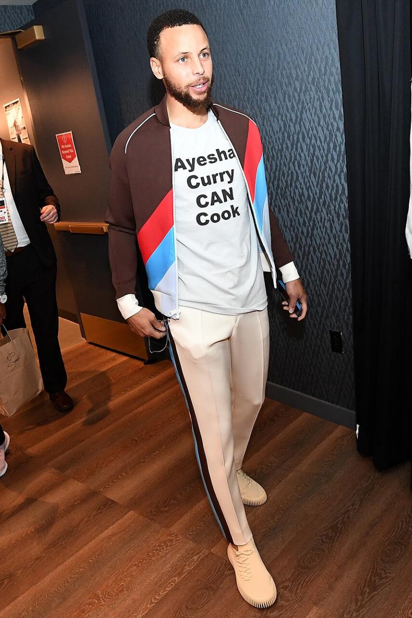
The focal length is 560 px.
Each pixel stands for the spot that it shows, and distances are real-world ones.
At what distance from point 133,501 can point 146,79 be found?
6.79 feet

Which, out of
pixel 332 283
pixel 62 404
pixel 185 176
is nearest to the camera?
pixel 185 176

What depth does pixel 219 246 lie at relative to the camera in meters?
1.63

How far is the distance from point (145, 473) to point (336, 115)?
5.48 ft

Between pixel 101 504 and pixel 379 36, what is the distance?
78.4 inches

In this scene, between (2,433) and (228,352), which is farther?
(2,433)

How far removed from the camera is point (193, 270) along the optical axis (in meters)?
1.63

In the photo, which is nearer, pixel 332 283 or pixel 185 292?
pixel 185 292

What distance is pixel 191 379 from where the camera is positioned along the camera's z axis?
1.69 meters

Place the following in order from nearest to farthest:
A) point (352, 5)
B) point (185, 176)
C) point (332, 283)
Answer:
point (185, 176), point (352, 5), point (332, 283)

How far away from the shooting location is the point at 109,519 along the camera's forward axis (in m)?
2.19

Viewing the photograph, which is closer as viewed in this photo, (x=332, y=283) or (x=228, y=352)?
(x=228, y=352)

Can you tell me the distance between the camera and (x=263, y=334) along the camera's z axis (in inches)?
70.1

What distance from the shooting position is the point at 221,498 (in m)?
1.74

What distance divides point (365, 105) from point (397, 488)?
139 cm

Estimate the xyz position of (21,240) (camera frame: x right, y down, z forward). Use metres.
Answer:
(-0.93, -0.35, 2.83)

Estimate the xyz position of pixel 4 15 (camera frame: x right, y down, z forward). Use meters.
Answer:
(-1.20, -1.75, 3.36)

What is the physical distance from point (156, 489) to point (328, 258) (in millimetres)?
1215

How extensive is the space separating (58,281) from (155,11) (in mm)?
2544

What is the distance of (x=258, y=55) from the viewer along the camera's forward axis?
232 cm

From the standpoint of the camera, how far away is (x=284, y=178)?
95.9 inches

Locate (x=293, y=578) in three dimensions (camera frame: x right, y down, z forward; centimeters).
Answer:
(28, 86, 178)

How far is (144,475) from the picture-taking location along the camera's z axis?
243cm
